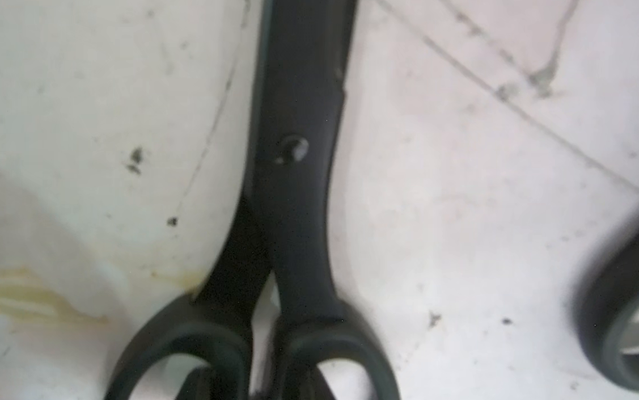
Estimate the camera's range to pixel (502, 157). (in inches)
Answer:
I'd say 2.9 in.
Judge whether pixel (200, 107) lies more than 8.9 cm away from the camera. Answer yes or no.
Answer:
no
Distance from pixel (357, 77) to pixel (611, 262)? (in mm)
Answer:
roughly 64 mm
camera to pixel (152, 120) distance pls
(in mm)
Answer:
Approximately 58 mm.
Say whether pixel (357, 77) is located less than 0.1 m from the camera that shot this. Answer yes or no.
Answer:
yes
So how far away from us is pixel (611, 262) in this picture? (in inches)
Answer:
I'd say 3.4 in.
